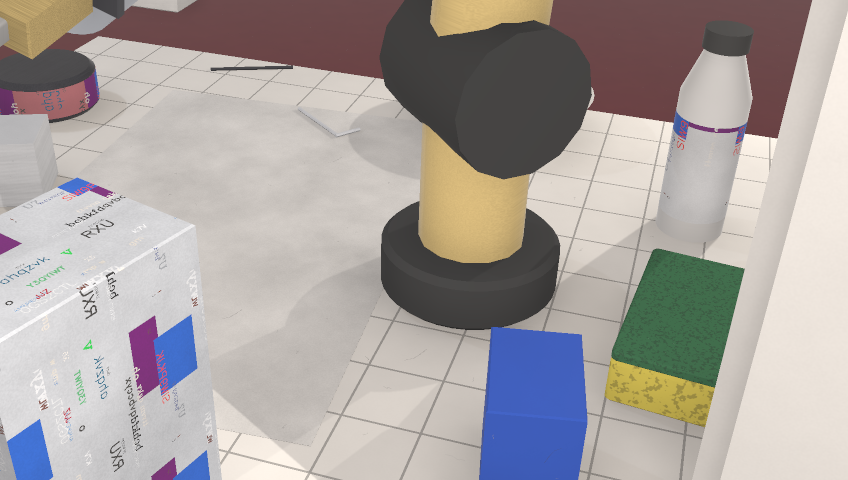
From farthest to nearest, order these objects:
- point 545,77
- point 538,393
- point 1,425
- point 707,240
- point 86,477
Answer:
point 707,240 → point 545,77 → point 538,393 → point 86,477 → point 1,425

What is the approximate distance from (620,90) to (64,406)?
8.010ft

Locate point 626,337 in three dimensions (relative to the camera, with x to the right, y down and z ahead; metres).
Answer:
(0.109, 0.053, 0.528)

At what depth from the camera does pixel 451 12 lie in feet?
1.683

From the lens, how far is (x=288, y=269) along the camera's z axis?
24.92 inches

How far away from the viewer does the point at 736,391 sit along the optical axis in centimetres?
27.4

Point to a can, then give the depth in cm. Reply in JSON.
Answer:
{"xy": [48, 84], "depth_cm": 78.6}

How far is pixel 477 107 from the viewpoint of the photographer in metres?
0.505

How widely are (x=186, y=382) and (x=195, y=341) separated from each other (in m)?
0.017

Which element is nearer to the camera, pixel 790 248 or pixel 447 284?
pixel 790 248

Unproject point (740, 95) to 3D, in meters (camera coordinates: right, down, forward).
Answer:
(0.203, -0.093, 0.626)

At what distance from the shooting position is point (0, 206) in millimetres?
686

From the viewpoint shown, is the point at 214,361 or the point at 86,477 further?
the point at 214,361

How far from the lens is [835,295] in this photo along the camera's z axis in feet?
0.800

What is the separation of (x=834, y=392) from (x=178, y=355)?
0.232m

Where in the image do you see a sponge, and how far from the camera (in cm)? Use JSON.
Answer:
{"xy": [674, 336], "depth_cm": 53.0}

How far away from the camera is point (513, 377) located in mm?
447

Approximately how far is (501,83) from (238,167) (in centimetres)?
30.6

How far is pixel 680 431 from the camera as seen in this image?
1.695ft
